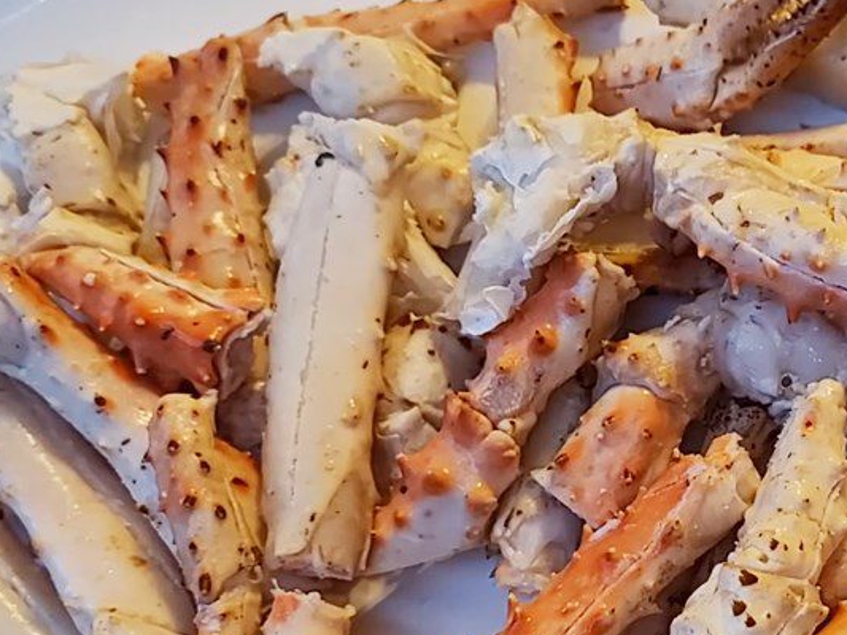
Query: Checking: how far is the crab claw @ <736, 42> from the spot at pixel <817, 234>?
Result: Approx. 0.080m.
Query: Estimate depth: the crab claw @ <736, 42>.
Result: Approx. 0.567m.
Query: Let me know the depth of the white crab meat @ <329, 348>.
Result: Approx. 0.547m.
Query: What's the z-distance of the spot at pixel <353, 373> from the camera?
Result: Approx. 0.546m.
